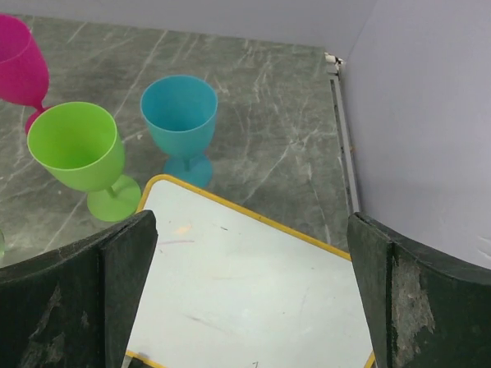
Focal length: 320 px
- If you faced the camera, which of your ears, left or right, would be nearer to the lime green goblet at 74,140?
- right
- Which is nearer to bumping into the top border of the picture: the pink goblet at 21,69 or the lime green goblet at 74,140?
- the pink goblet
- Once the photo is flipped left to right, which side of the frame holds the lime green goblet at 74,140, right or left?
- right
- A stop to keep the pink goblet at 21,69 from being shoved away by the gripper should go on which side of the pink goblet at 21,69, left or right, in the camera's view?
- left
